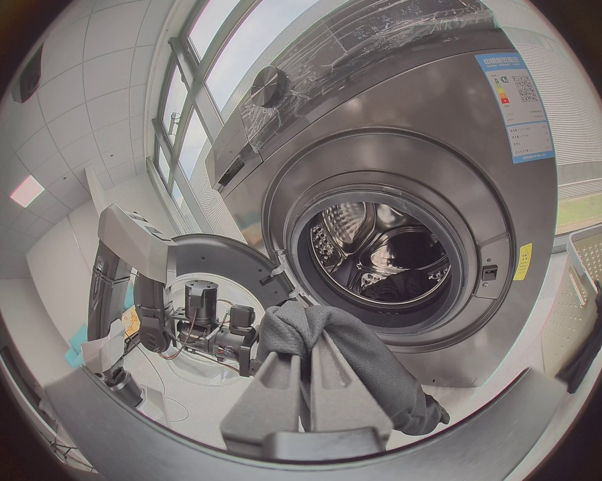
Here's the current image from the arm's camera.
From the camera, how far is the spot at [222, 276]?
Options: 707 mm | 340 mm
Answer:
340 mm
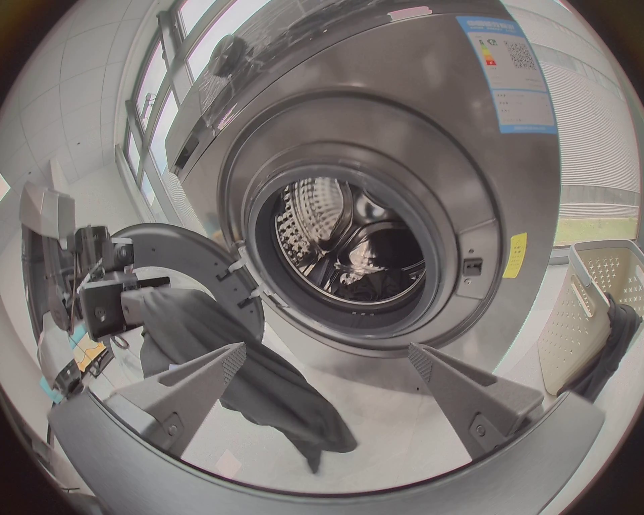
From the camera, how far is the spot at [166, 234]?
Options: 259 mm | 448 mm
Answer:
259 mm
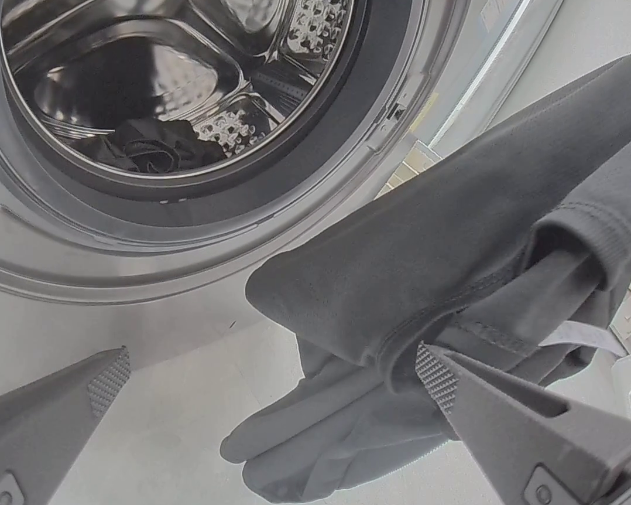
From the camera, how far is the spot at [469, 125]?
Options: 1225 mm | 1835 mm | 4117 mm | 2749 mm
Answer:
1835 mm
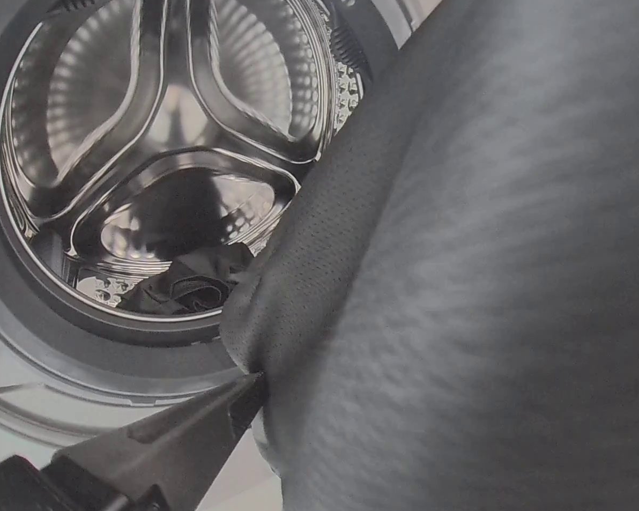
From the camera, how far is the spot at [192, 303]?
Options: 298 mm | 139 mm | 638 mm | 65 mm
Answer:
298 mm
